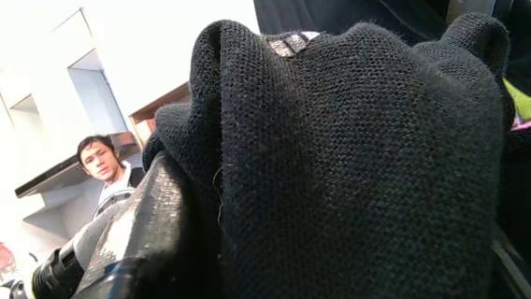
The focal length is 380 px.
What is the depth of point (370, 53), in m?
0.07
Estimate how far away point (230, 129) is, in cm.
6.1
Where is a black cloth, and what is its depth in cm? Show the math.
Position in the image: (338, 160)
Edges: (194, 191), (497, 182)
Apparent size = √((497 - 194)² + (191 - 182)²) = 303 px
True size ≈ 4.9 cm
Depth = focal length · true size / apparent size = 380 · 4.9 / 303 = 6.1 cm
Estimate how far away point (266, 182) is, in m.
0.06
